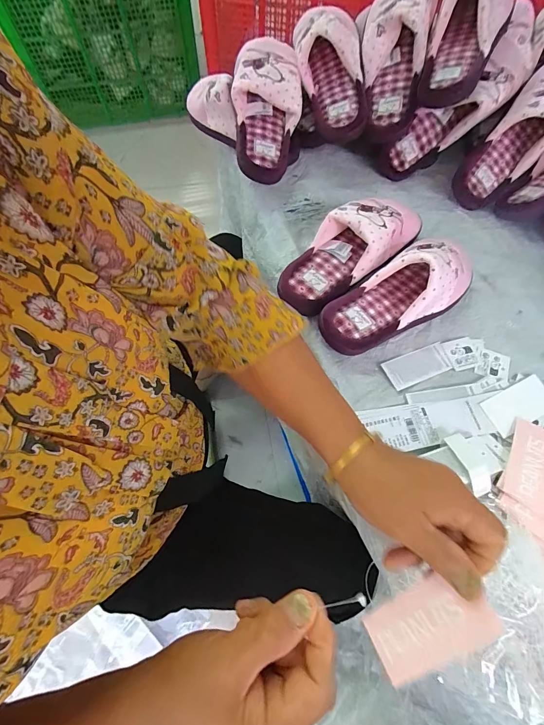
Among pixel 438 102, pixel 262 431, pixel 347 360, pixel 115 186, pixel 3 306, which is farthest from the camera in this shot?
pixel 262 431

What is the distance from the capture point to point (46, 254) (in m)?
0.188

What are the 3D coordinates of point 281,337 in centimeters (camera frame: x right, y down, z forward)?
(0.8, -2.1, 28.4)

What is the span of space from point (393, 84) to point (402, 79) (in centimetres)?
1.3

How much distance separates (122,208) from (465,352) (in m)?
0.412

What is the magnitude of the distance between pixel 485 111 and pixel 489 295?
27.0cm

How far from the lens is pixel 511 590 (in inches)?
11.24

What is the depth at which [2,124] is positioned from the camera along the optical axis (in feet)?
0.517

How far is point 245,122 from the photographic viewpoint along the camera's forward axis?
49.1 centimetres

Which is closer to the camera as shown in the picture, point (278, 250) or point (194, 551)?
point (194, 551)

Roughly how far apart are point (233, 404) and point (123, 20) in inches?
51.29

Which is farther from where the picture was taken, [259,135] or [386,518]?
[259,135]

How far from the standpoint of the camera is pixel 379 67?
0.507m

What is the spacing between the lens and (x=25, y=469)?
0.585 ft

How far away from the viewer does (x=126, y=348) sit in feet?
0.806

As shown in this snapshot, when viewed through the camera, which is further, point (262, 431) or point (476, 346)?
point (262, 431)

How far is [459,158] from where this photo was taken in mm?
573

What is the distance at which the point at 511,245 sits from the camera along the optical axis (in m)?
0.501

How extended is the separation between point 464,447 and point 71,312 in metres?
0.376

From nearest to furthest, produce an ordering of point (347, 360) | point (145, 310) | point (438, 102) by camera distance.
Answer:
point (145, 310) < point (347, 360) < point (438, 102)

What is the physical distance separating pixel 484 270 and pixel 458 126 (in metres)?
0.230

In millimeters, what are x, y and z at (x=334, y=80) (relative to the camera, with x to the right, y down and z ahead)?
(95, -434, 509)

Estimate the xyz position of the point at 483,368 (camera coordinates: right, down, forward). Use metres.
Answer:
(0.266, 0.008, 0.415)
